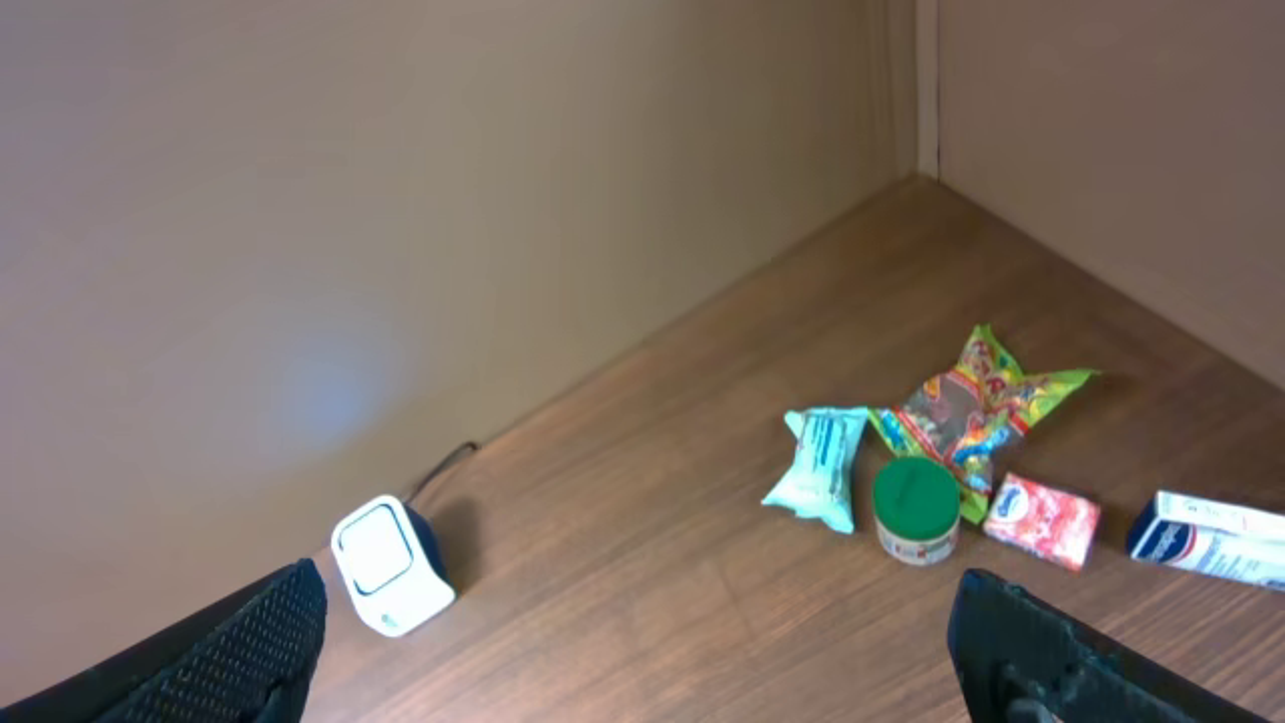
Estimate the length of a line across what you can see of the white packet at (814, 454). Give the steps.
True size ≈ 10.5 cm
Edge pixels: (808, 517), (819, 409)
Apparent size = √((819 − 808)² + (517 − 409)²) = 109 px
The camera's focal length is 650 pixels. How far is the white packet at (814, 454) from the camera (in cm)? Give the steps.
Distance from the camera = focal length × true size / apparent size = 650 × 10.5 / 109 = 62.6 cm
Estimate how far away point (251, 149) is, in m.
0.512
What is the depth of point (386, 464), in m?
0.787
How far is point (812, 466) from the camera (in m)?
0.615
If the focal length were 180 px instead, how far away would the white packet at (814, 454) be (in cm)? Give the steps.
Distance from the camera = focal length × true size / apparent size = 180 × 10.5 / 109 = 17.3 cm
